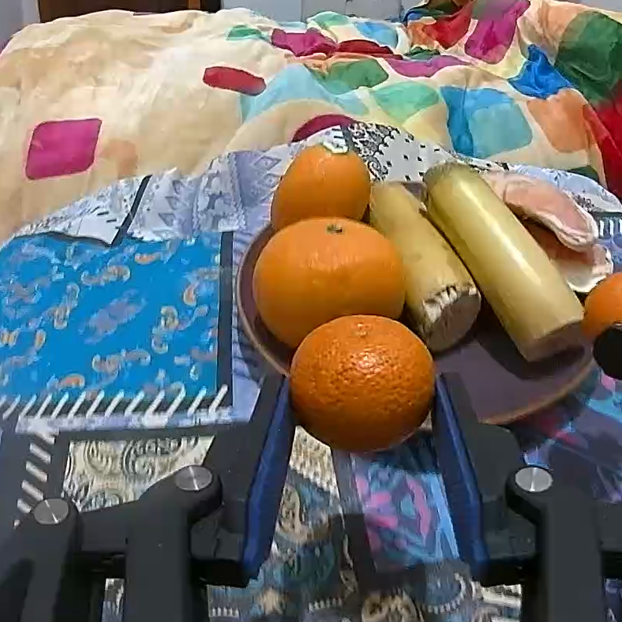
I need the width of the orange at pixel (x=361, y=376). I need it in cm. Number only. 3.5
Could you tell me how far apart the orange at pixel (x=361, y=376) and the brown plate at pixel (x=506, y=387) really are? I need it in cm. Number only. 11.7
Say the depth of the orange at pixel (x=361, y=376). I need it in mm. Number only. 109
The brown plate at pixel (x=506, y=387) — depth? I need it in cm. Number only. 20.3
